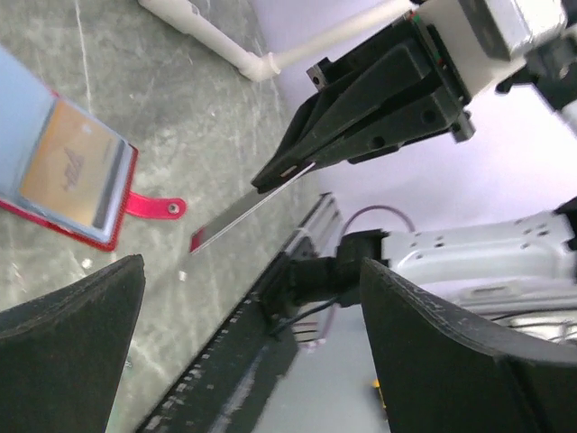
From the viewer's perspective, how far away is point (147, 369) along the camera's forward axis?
1.056 feet

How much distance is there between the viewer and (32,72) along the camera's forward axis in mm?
283

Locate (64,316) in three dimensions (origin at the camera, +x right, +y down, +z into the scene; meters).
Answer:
(-0.052, 0.023, 0.087)

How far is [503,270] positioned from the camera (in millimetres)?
447

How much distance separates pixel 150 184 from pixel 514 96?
1.935ft

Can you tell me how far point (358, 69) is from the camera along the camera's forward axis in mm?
239

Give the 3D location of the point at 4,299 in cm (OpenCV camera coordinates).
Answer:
(-18.0, 5.3, 23.4)

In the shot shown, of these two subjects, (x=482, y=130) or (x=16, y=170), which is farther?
(x=482, y=130)

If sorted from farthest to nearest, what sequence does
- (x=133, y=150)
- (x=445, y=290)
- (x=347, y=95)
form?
(x=445, y=290)
(x=133, y=150)
(x=347, y=95)

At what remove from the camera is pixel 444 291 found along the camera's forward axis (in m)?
0.815

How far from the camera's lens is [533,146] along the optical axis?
66.2 centimetres

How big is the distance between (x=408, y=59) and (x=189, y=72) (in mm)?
331

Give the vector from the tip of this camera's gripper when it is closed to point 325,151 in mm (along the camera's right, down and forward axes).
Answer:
(37, -58, 92)

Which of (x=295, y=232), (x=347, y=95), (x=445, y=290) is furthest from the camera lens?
(x=445, y=290)

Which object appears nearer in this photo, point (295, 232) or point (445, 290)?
point (295, 232)

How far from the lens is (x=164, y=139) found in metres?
0.401

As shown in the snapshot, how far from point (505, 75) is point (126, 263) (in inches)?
7.94

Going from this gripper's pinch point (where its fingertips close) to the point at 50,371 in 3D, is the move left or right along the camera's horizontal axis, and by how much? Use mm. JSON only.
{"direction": "left", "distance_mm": 38}

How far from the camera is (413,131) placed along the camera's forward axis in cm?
22.5

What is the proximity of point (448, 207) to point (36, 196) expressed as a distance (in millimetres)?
687

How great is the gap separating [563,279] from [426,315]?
1.416 ft

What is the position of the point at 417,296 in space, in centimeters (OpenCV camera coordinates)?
(3.3, 2.1, 10.3)

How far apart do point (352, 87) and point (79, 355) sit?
0.628ft

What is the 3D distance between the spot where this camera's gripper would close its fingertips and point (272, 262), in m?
0.409

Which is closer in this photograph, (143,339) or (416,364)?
(416,364)

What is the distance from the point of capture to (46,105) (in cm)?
27.5

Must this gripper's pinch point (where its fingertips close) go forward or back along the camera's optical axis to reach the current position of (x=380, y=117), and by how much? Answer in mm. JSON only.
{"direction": "forward", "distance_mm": 80}
